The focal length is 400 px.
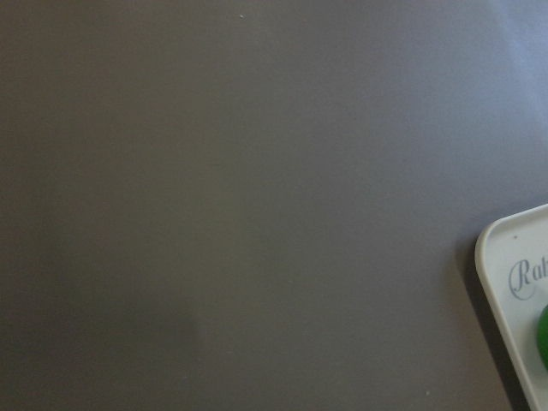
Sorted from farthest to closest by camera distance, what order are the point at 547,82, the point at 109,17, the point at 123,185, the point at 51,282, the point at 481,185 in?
the point at 547,82 > the point at 481,185 > the point at 109,17 > the point at 123,185 > the point at 51,282

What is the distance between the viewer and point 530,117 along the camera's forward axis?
0.350m

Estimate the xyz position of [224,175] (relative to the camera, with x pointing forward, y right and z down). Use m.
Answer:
(0.257, -0.032, -0.021)

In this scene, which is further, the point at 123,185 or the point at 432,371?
the point at 432,371

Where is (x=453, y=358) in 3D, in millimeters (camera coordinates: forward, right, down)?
(273, 123, 103)

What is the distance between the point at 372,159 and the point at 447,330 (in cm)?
13.1

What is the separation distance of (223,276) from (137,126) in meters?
0.108

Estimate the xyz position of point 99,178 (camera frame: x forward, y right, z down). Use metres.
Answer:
(0.235, -0.103, -0.017)

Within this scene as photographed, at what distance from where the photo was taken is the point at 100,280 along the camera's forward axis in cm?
22.3

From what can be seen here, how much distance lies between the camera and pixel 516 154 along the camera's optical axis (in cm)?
33.4

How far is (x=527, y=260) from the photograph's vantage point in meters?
0.309

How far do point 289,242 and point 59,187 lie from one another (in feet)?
0.462

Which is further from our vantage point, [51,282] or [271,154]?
[271,154]

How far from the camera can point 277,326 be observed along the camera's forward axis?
0.245 m

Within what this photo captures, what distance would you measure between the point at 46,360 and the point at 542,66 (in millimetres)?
457

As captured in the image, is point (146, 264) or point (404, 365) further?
point (404, 365)

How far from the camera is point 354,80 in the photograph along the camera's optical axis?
11.99 inches

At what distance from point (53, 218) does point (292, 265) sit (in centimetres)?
14.3

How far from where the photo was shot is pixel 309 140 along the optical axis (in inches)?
11.06

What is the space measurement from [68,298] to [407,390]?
214mm

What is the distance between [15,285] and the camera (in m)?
0.210

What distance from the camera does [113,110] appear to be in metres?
0.247

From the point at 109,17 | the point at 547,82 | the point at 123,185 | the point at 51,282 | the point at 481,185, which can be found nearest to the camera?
the point at 51,282
